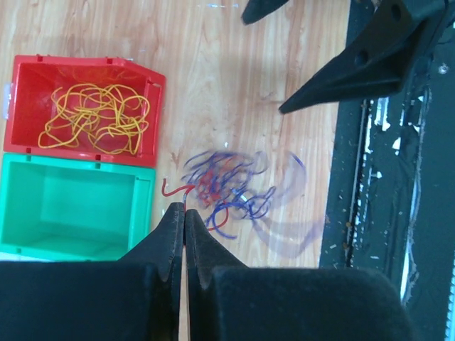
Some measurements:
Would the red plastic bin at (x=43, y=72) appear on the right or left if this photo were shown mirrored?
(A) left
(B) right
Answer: (B)
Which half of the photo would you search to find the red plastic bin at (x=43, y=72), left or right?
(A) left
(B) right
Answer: (A)
